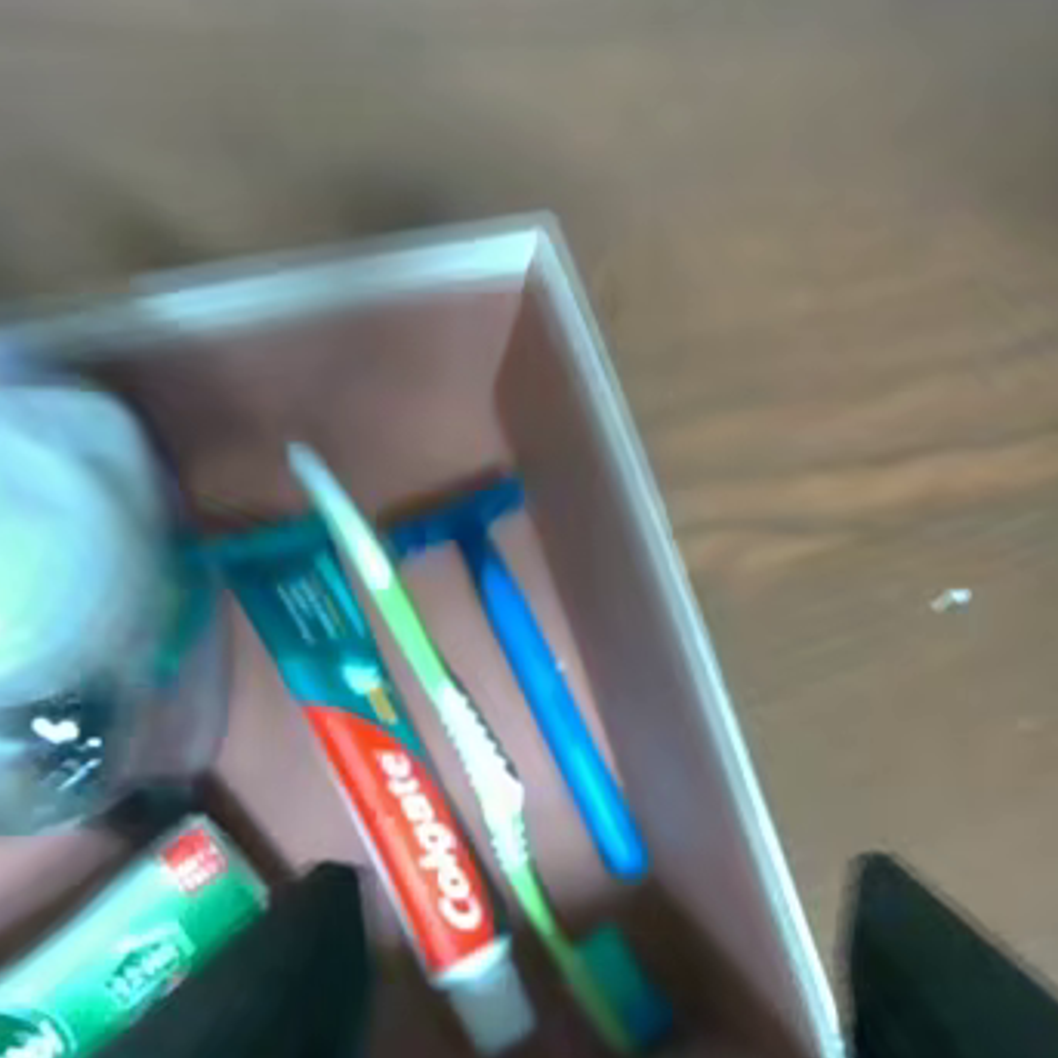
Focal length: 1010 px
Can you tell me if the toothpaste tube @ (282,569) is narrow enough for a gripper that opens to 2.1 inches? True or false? True.
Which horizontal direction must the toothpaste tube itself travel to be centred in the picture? Right.
